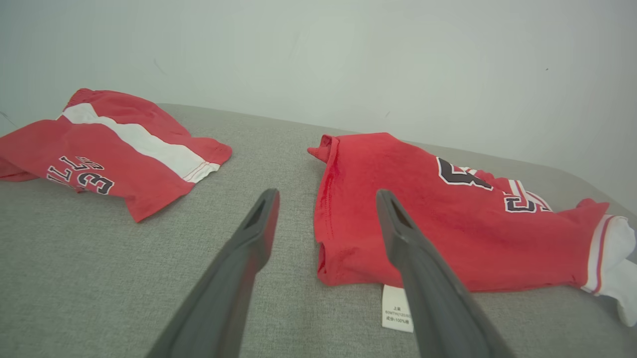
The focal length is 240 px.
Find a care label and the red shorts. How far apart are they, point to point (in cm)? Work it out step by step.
Care label: pixel (397, 308), depth ≈ 19.2 cm
Red shorts: pixel (115, 153), depth ≈ 23.2 cm
Gap across the image ≈ 29.9 cm
Depth gap = 23.2 - 19.2 = 4.0 cm
Distance = sqrt(gap across the image^2 + depth gap^2) = sqrt(29.9^2 + 4.0^2) = 30.2 cm
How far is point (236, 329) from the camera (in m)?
0.063
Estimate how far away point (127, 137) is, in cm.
25.5
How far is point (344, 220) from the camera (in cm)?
24.4
